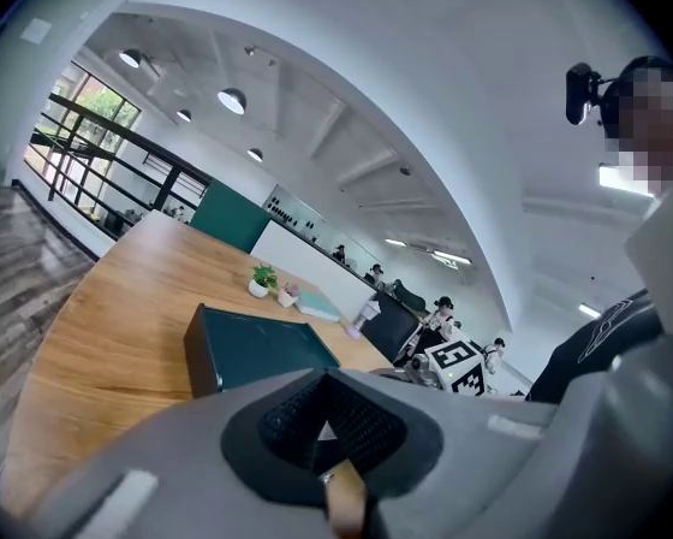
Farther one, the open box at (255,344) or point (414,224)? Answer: Point (414,224).
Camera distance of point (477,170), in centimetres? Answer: About 159.3 centimetres.
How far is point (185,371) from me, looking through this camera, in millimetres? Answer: About 183 millimetres.
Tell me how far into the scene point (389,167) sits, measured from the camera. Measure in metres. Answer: About 3.716 metres.
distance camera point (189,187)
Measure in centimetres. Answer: About 423.5 centimetres.
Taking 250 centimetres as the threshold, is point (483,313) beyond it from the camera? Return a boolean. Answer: True
